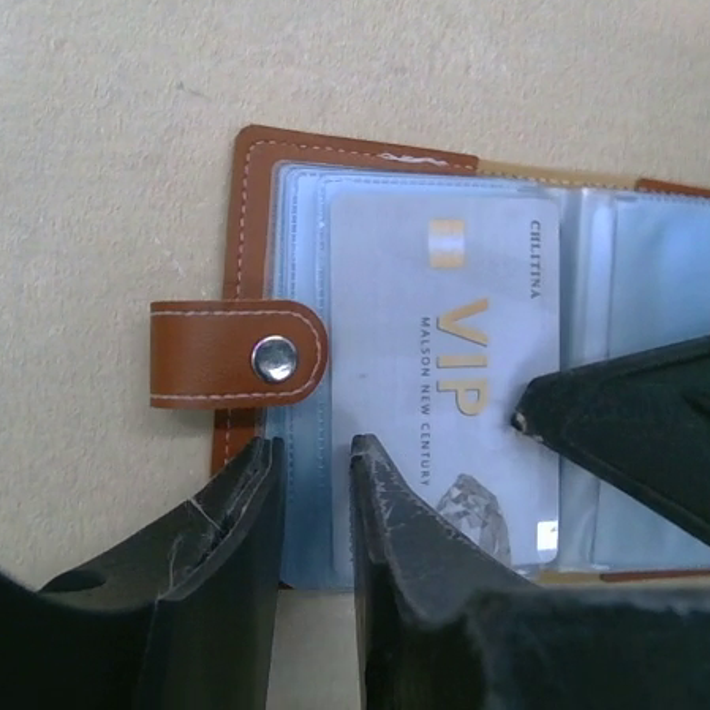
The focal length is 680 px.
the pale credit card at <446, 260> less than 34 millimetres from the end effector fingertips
no

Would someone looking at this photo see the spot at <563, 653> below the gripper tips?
yes

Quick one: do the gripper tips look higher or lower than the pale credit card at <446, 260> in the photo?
lower

